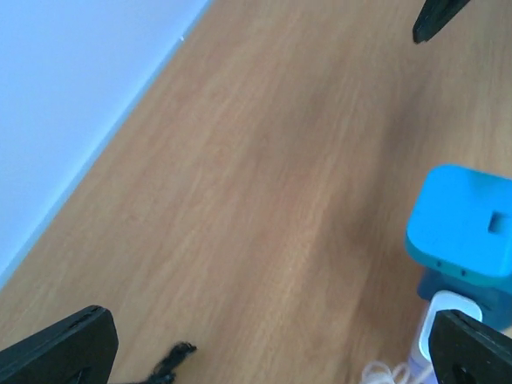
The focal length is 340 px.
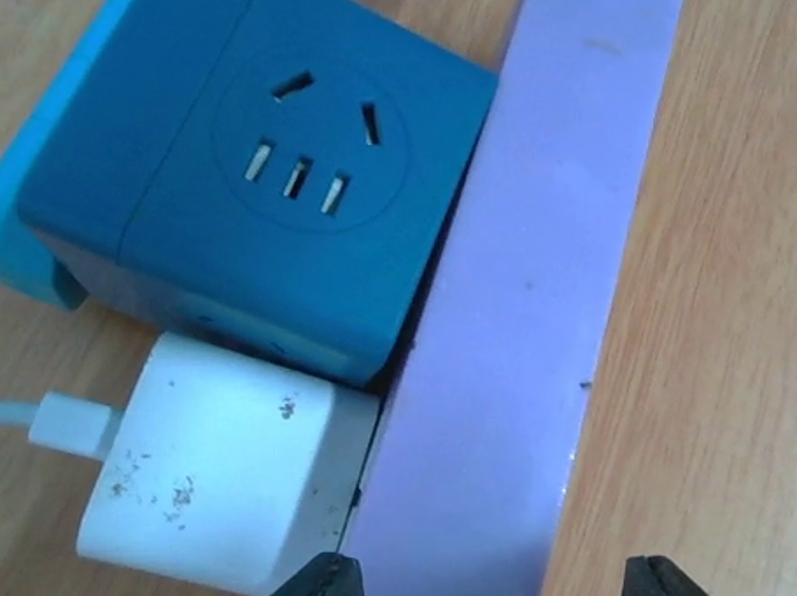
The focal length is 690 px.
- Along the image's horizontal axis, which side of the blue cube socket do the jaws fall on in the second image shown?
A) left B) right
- B)
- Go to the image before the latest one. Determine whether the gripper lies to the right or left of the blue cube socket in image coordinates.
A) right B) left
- B)
